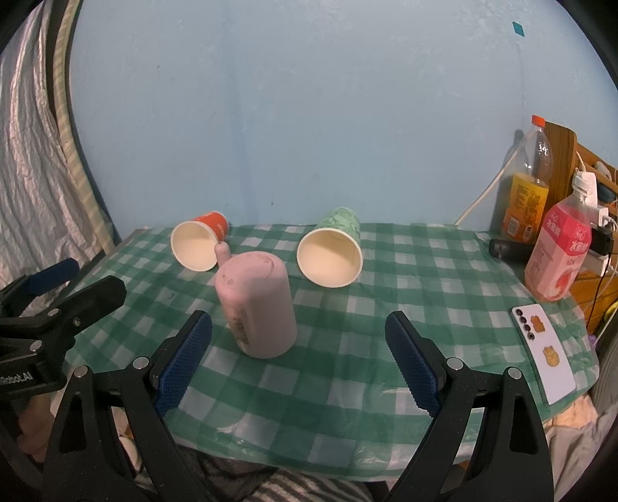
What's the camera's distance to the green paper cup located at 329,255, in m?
around 0.354 meters
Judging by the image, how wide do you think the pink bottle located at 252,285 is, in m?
around 0.063 meters
